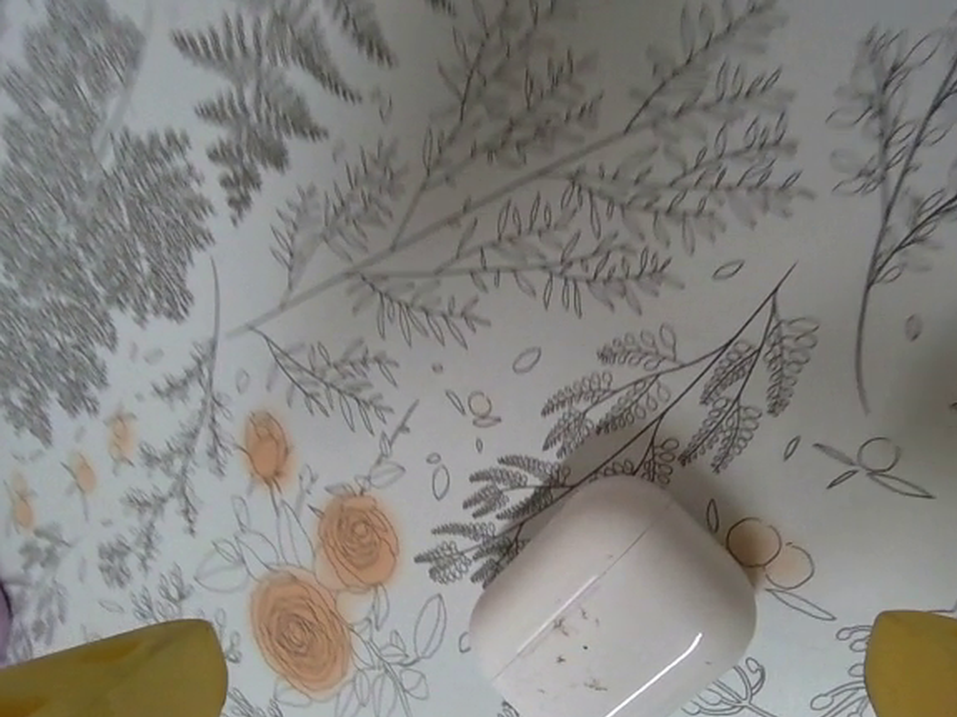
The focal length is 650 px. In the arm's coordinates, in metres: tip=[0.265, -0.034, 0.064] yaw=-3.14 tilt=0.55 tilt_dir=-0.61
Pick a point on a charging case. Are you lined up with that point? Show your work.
Charging case: pixel (608, 624)
Where the gripper would land: (619, 569)
Error right in the image ~ -0.003 m
Error up in the image ~ -0.012 m
Image right, in the arm's axes = (cos(yaw), sin(yaw)) = (cos(-3.14), sin(-3.14)) = (-1.000, -0.002)
Image up, in the arm's axes = (-sin(yaw), cos(yaw)) = (0.002, -1.000)
Move = error right * image right + error up * image up = -0.003 * (-1.000, -0.002) + (-0.012) * (0.002, -1.000) = (0.003, 0.012) m
Goal = tip + move = (0.265, -0.034) + (0.003, 0.012) = (0.268, -0.022) m
Length of the move = sqrt(0.003**2 + 0.012**2) = 0.012 m
Lined up (within 0.02 m)? 0.012 < 0.02, so yes
